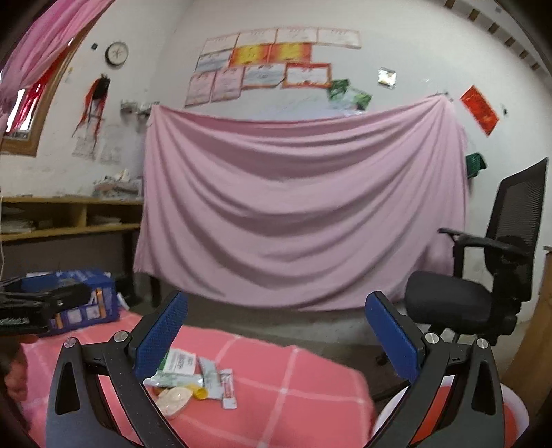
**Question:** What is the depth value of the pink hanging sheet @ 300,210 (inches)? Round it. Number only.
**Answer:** 37

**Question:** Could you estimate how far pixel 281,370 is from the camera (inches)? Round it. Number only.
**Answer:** 10

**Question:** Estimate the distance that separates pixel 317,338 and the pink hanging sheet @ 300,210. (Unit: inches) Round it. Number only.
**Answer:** 28

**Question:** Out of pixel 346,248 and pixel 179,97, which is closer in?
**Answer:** pixel 346,248

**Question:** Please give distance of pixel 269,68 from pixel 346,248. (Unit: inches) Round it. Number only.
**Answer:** 44

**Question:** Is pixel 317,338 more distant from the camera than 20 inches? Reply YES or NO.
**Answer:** YES

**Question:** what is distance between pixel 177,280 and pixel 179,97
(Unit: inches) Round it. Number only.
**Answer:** 46

